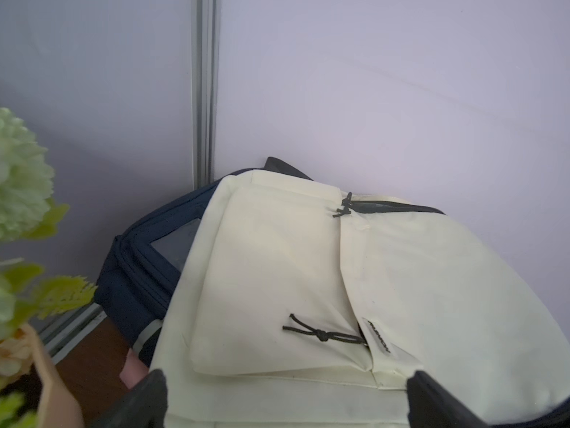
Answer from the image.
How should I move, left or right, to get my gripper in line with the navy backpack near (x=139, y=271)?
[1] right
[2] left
2

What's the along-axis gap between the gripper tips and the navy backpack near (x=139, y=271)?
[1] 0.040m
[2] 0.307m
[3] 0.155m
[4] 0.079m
3

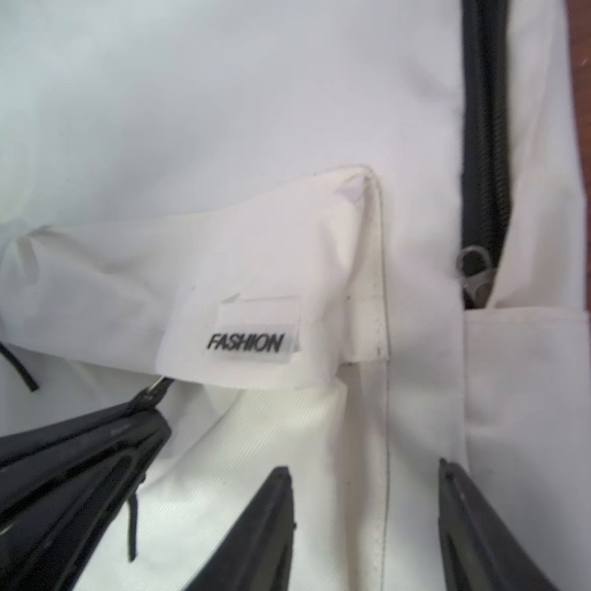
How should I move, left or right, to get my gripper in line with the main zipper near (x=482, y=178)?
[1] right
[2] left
1

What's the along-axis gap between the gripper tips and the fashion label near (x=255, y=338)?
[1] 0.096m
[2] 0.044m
2

